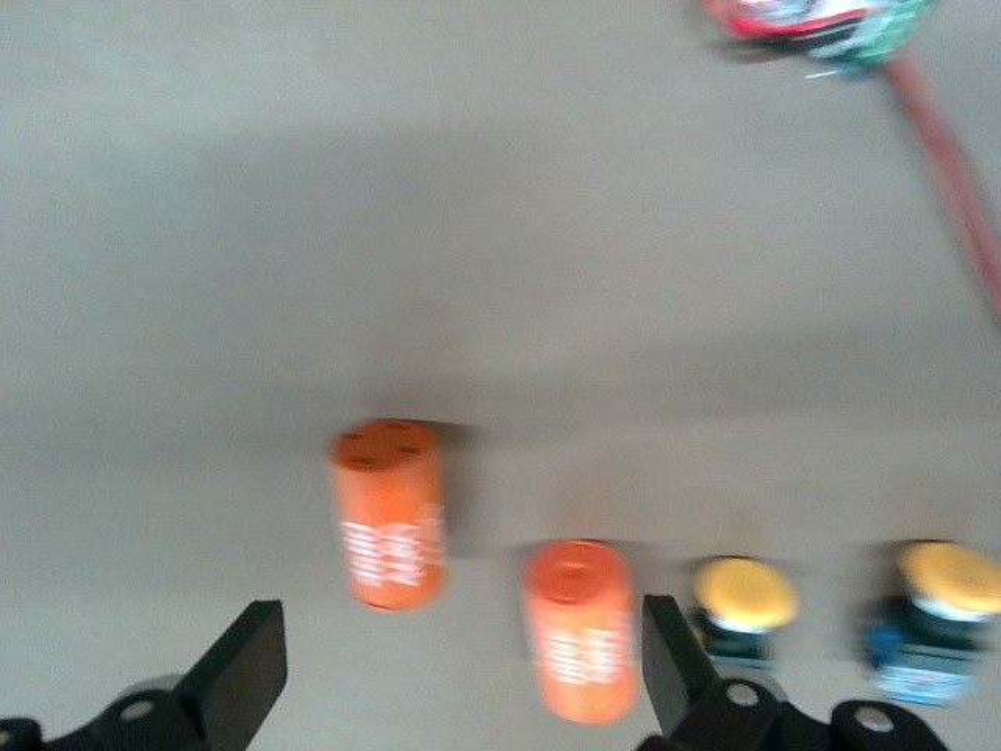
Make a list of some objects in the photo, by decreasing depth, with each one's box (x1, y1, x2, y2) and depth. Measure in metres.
orange cylindrical container: [522, 540, 635, 723], 0.277 m
orange cylindrical container: [327, 419, 444, 610], 0.251 m

